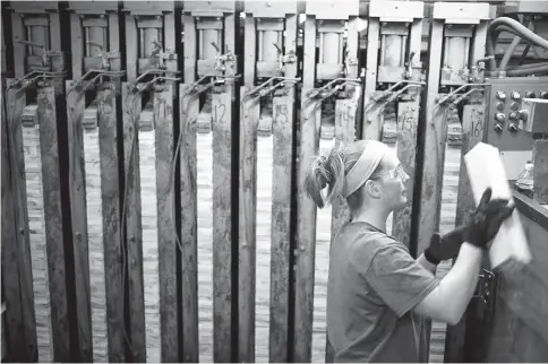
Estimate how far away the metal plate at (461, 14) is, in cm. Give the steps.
Edges: (432, 12), (490, 13)
Physical span ≈ 27.4 cm
Apparent span = √((490 − 432)² + (13 − 12)²) = 58 px
Focal length ≈ 690 px
Distance from the camera = focal length × physical span / apparent span = 690 × 27.4 / 58 = 326.0 cm
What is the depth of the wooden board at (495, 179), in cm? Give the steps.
Edges: (480, 142), (511, 260)
Physical span ≈ 37.2 cm
Apparent span = √((511 − 480)² + (260 − 142)²) = 122 px
Distance from the camera = focal length × physical span / apparent span = 690 × 37.2 / 122 = 210.4 cm
